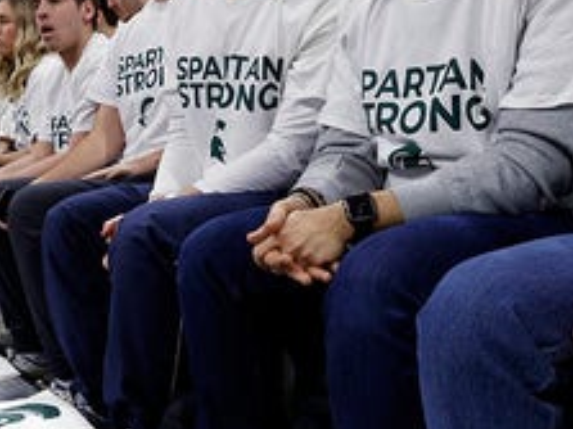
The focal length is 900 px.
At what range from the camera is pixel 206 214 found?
162 centimetres

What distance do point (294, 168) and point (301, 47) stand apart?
0.26m

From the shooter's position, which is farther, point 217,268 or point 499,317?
point 217,268

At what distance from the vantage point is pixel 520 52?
130 cm

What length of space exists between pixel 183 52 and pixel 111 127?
2.24ft

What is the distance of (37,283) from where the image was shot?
7.31 ft

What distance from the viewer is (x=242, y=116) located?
1.92 meters

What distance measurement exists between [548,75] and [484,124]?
0.41 ft

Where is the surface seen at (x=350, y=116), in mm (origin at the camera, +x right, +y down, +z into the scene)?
(103, -161, 1516)

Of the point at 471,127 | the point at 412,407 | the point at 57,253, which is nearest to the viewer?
the point at 412,407

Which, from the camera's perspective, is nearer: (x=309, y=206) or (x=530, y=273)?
(x=530, y=273)

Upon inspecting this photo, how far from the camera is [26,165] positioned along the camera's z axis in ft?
9.99

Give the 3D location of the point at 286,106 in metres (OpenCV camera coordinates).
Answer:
(0.00, -0.21, 1.79)

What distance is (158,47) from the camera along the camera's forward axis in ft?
7.73

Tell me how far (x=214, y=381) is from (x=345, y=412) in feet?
1.09

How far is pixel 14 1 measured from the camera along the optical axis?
3756mm

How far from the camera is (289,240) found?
1241 mm

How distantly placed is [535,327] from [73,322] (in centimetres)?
127

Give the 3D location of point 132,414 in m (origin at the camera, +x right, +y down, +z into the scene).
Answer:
(-0.29, 0.37, 1.65)

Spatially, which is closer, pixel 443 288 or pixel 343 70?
pixel 443 288

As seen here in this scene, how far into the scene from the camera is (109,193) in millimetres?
1988

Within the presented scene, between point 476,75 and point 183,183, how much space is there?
834 mm

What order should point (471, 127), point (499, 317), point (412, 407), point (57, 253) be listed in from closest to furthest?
point (499, 317) → point (412, 407) → point (471, 127) → point (57, 253)
